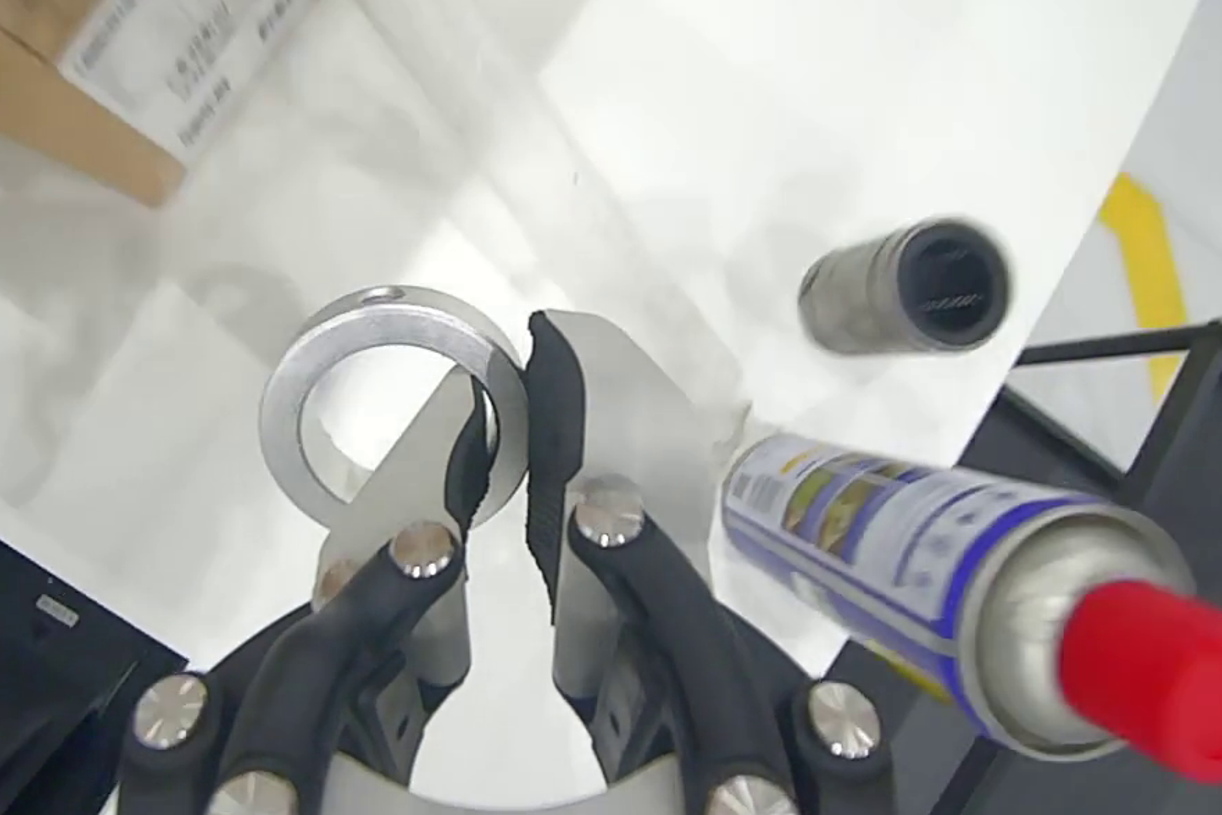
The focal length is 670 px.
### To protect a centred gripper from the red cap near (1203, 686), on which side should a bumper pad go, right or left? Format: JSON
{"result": "right"}

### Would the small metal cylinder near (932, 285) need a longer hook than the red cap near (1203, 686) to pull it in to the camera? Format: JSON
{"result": "yes"}

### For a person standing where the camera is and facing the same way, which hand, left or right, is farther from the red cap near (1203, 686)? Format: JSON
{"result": "left"}

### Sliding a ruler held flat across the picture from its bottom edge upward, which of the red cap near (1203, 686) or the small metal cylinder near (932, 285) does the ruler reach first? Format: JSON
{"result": "the red cap"}

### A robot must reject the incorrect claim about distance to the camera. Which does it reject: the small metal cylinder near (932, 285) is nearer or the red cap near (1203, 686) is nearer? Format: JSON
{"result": "the small metal cylinder is nearer"}

